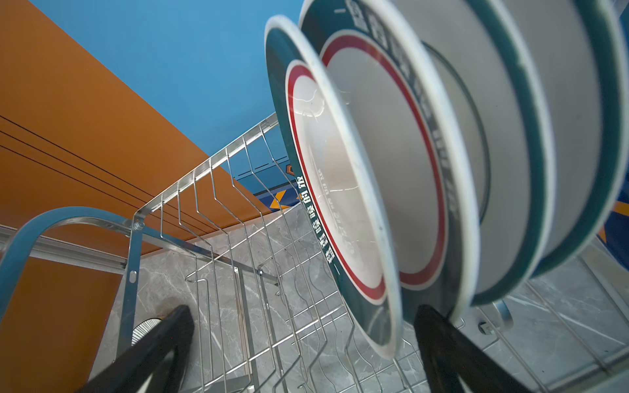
Your fingertips get to the plate at <306, 134> if you move the hand 0 centimeters to the left, 5 centimeters up and 11 centimeters forward.
Relative to my fingers, the dish rack at <302, 346> is on my left.
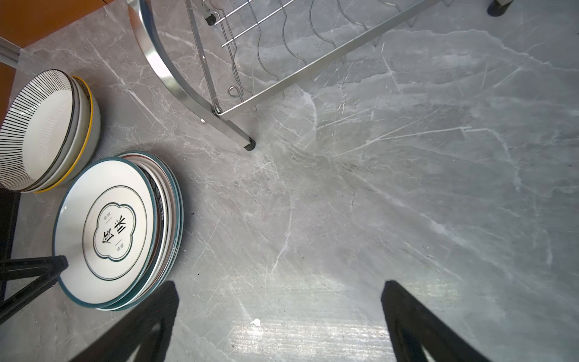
Your fingertips get to the dish rack at <216, 116> if you move the hand 7 centimeters to the left, 5 centimeters up and 14 centimeters forward.
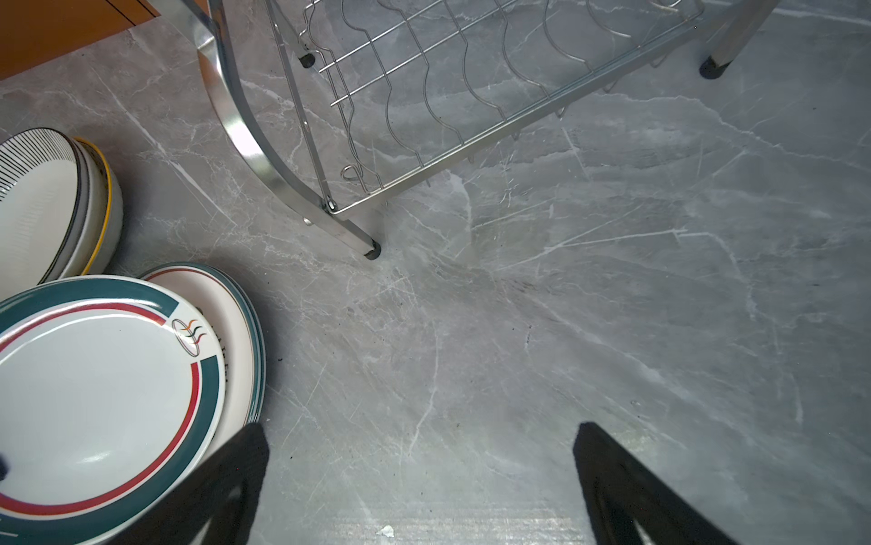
Your fingertips get to the dish rack at <555, 59> if you move the hand 12 centimeters to the right, 12 centimeters up and 27 centimeters forward.
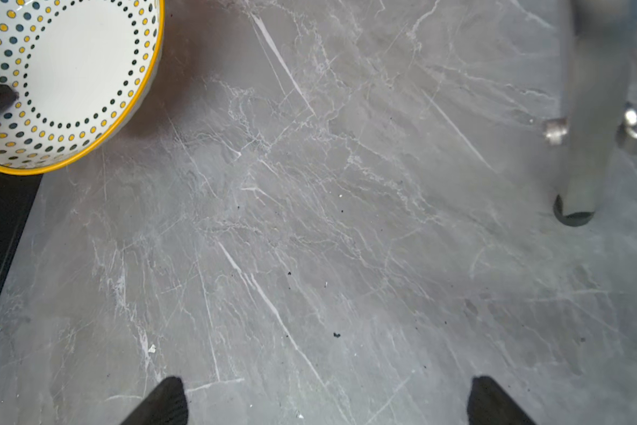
Your fingertips get to the yellow-dotted plate at <63, 25> if you move the hand 25 centimeters to the left, 7 centimeters up and 29 centimeters forward.
